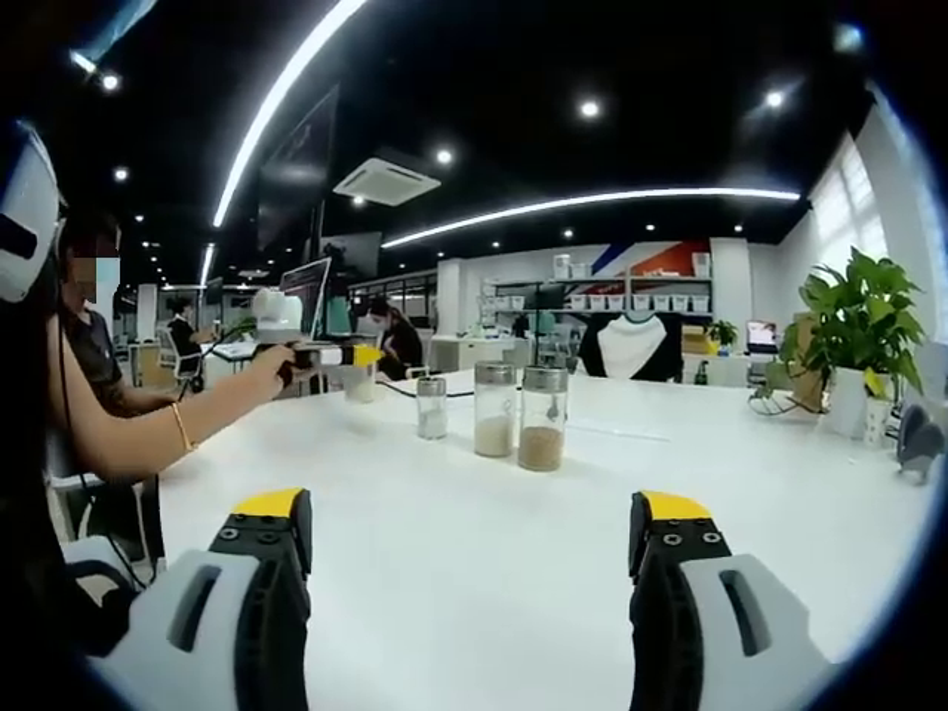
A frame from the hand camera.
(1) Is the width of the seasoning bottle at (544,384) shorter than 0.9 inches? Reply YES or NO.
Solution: NO.
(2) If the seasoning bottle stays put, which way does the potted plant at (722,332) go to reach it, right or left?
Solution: left
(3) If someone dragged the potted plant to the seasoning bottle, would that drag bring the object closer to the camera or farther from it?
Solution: closer
